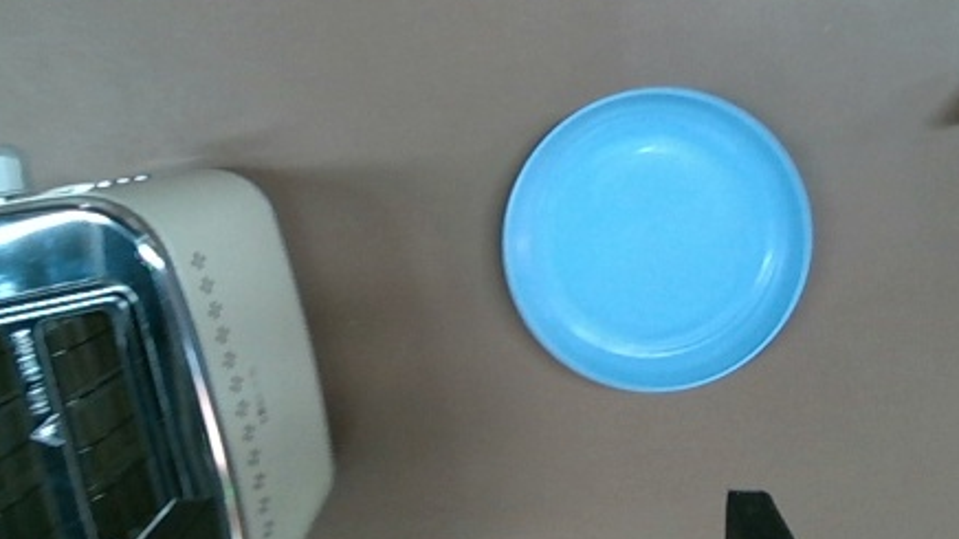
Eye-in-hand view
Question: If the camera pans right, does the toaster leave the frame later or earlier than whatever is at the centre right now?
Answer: Earlier.

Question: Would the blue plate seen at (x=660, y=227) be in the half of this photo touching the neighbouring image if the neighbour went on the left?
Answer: No.

